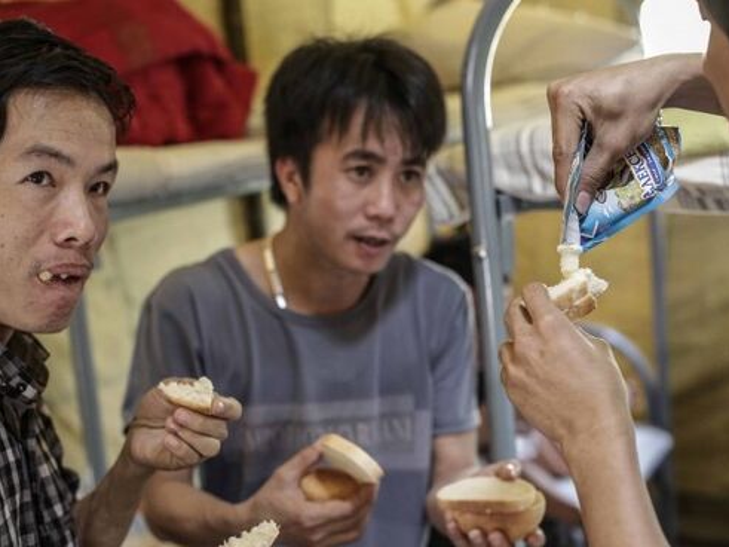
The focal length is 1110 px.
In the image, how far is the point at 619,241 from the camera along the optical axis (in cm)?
320

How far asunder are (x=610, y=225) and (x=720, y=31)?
0.86ft

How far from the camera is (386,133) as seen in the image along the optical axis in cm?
154

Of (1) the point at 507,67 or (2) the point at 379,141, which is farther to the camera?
(1) the point at 507,67

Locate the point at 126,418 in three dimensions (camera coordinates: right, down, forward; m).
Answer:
(-0.32, 0.20, 1.50)

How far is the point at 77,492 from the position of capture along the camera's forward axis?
1.29 m

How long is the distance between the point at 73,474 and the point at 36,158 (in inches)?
16.1

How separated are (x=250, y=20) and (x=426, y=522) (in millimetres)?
1565

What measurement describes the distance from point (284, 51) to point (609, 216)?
182 cm

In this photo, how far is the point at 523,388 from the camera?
0.94 m

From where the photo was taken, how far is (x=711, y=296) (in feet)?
10.4

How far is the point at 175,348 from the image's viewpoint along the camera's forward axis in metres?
1.48

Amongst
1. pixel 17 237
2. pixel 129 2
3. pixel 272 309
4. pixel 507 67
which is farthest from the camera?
pixel 507 67

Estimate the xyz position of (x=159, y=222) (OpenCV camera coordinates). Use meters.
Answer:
(-0.46, -0.11, 2.45)

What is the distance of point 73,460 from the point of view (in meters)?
2.16

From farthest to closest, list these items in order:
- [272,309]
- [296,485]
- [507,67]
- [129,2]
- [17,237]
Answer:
[507,67] > [129,2] > [272,309] > [296,485] > [17,237]

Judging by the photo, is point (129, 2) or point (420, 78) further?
point (129, 2)

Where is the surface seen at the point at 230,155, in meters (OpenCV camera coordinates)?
(-0.24, -0.21, 1.99)

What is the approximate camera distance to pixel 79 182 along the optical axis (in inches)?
41.3

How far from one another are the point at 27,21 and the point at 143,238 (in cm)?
136

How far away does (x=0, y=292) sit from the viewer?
1022 millimetres

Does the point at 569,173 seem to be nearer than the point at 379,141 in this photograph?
Yes

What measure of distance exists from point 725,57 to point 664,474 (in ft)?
7.55
